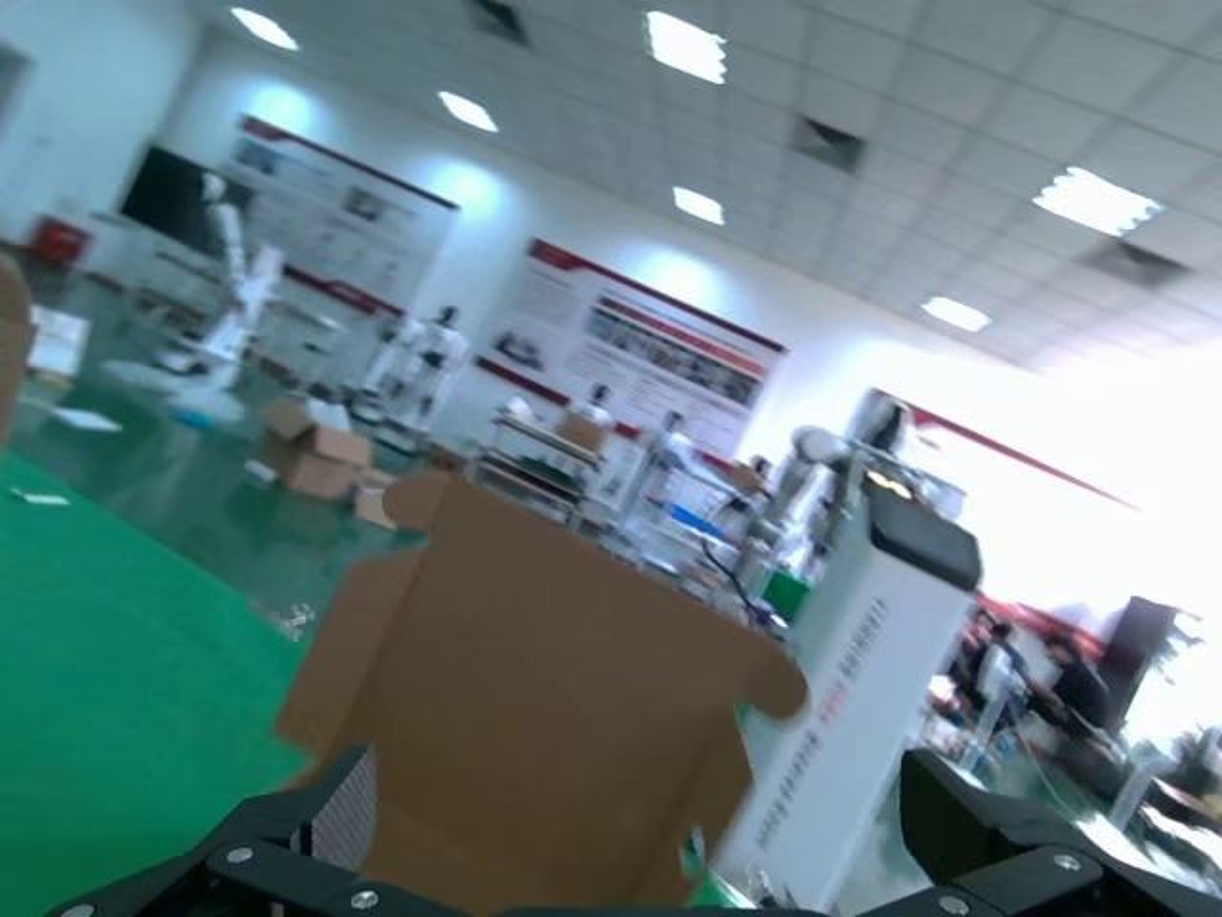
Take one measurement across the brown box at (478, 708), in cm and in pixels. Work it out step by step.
Actual size ≈ 28.8 cm
Endpoints: (323, 624), (721, 840)
Size in pixels = √((721 − 323)² + (840 − 624)²) = 453 px
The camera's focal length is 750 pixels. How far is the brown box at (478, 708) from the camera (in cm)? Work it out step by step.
Distance = focal length × actual size / size in pixels = 750 × 28.8 / 453 = 47.7 cm
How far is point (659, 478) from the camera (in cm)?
575.7
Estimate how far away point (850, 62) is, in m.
3.77
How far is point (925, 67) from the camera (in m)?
3.61
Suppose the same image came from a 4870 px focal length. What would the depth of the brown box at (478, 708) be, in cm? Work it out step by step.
Distance = focal length × actual size / size in pixels = 4870 × 28.8 / 453 = 309.6 cm
